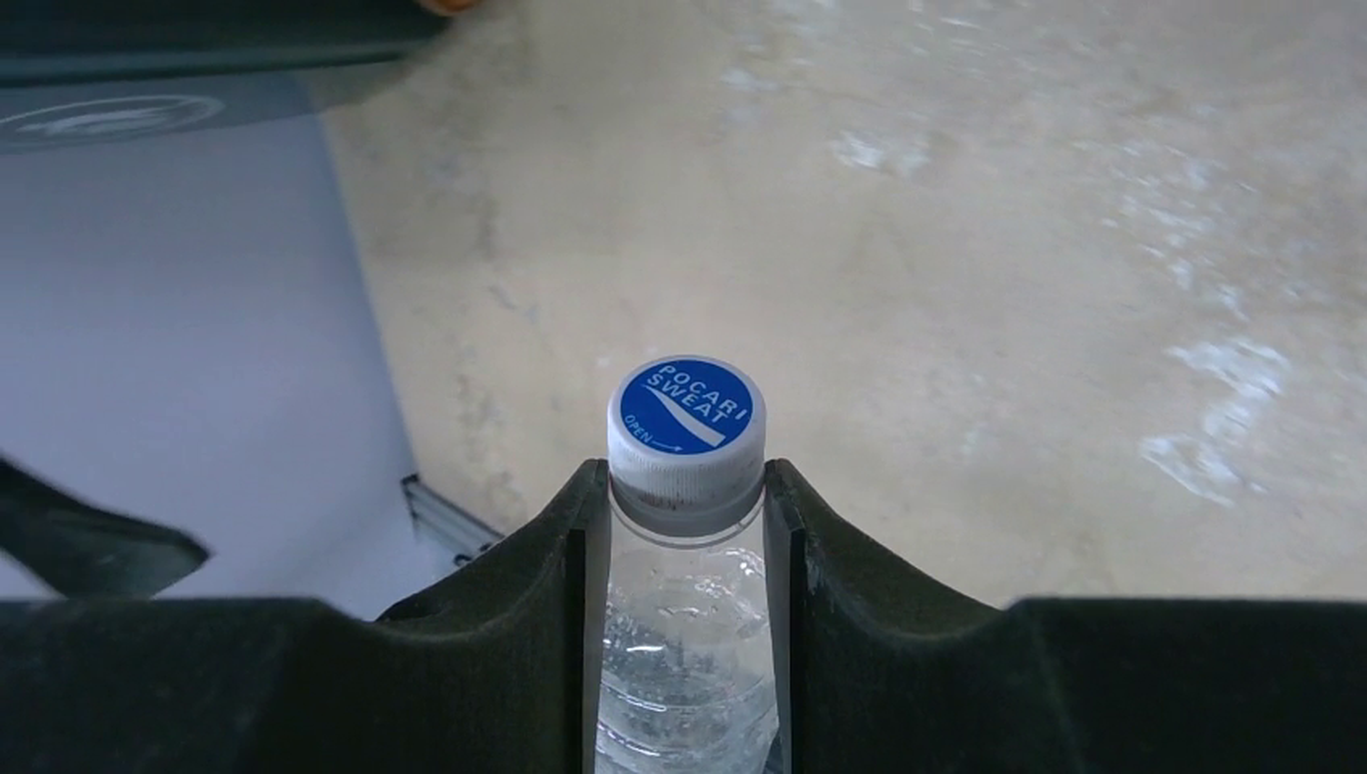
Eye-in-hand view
<question>Is the white cap @ column 685, row 410 less than 7 centimeters in width? Yes or no?</question>
<answer>yes</answer>
<question>Measured from the white cap @ column 685, row 410, is the bottle @ column 685, row 694 up or down in the camera frame?</question>
<answer>down</answer>
